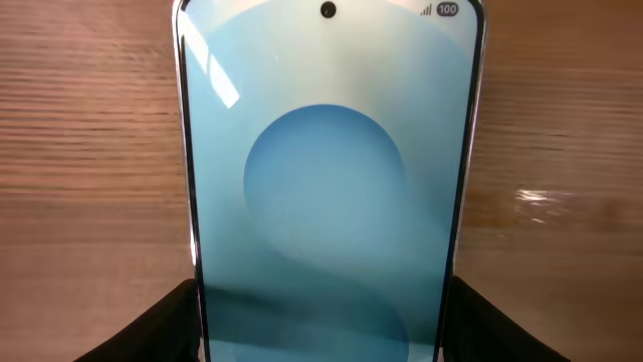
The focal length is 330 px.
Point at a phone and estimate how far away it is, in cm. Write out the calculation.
Pixel: (329, 84)
Edges: (187, 181), (464, 181)
Apparent size = 464 - 187 = 277 px
True size ~ 7.1 cm
Distance = focal length * true size / apparent size = 330 * 7.1 / 277 = 8.5 cm
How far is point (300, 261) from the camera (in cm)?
8.6
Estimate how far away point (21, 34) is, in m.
0.116
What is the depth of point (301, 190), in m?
0.083
